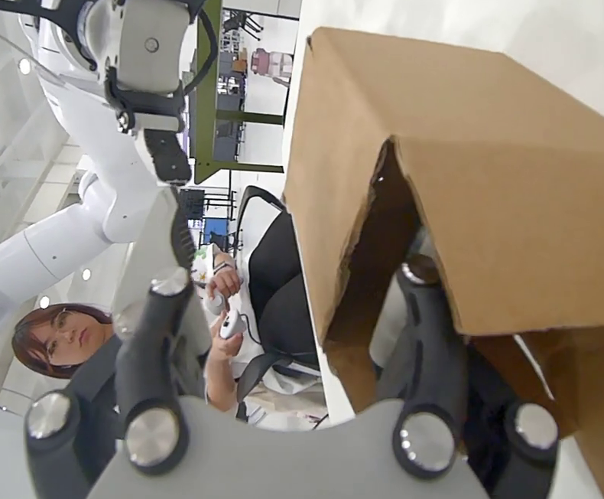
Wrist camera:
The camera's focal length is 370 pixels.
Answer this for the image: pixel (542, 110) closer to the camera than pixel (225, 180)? Yes
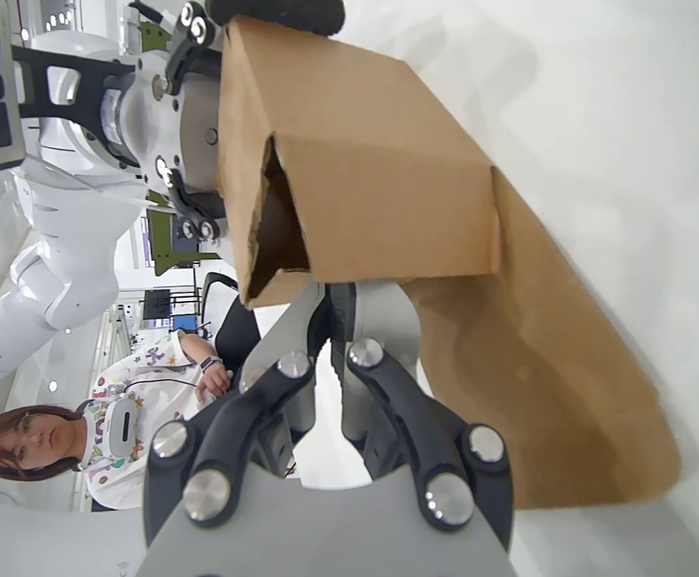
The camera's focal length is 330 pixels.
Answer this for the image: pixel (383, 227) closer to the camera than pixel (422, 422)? No
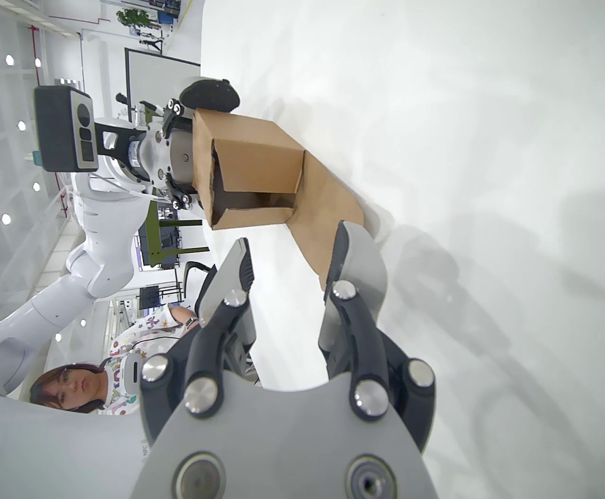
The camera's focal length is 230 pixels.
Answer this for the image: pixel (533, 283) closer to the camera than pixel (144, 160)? Yes
